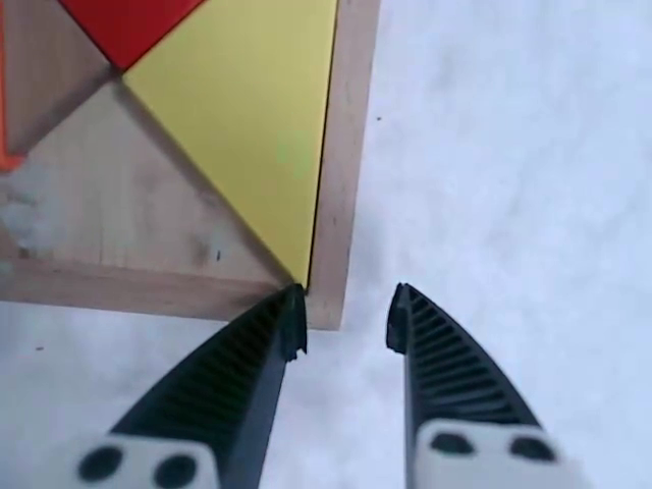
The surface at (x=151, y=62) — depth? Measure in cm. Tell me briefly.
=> I'd estimate 10.7 cm.
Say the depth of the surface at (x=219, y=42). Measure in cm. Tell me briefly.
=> I'd estimate 10.6 cm.
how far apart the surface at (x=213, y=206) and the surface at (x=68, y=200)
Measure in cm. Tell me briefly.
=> Straight line: 3.7 cm.
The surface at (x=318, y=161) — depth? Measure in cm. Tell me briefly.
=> Looks like 11.3 cm.
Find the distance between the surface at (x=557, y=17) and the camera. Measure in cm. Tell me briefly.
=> 11.3 cm or so.
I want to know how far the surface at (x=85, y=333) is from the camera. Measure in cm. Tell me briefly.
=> I'd estimate 13.0 cm.
